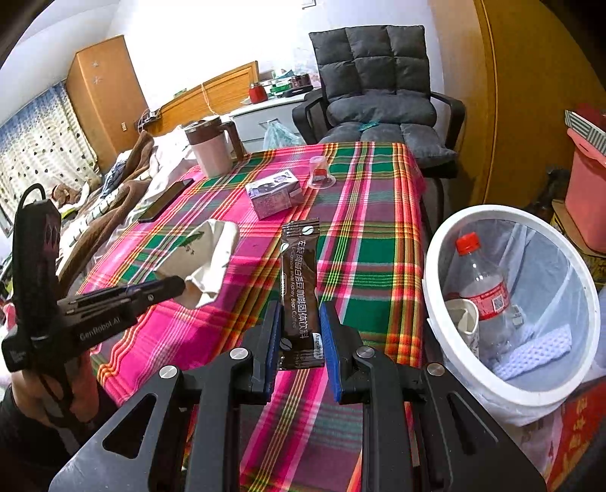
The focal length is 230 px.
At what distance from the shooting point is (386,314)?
0.567 ft

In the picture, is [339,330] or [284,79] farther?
[284,79]

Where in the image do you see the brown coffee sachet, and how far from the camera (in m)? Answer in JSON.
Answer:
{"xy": [299, 291], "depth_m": 0.124}

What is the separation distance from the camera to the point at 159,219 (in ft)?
1.367

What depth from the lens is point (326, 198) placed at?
31.8 centimetres

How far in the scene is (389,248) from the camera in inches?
8.74

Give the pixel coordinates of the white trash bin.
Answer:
(560, 242)

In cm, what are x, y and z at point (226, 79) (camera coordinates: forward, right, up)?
(115.4, -45.5, 110.9)

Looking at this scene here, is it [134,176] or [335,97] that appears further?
[134,176]

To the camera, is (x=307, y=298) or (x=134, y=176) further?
(x=134, y=176)

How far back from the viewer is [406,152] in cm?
37.2

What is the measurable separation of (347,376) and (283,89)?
1182 mm

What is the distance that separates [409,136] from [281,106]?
54.8cm

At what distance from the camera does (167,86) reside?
1403 millimetres

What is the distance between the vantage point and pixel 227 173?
1.624ft

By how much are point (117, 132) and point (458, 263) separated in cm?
249.1

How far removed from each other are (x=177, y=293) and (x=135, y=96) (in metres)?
2.529

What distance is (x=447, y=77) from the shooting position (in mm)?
650

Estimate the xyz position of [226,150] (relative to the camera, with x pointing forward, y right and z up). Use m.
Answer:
(0.472, -0.157, 0.225)
